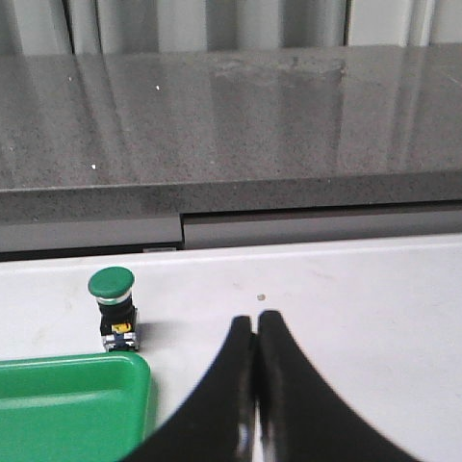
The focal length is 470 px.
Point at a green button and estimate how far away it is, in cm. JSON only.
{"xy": [111, 283], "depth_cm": 40.5}
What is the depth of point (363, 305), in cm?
48.8
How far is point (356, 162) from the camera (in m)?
0.552
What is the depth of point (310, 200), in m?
0.538
